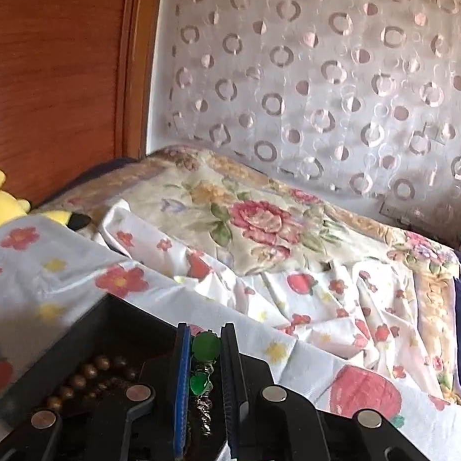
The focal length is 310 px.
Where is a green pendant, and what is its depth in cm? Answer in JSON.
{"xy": [205, 348], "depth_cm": 11.4}
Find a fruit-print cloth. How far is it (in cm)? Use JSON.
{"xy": [363, 289], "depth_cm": 77.0}
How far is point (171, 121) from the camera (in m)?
2.069
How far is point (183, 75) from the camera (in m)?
1.849
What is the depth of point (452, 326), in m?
0.683
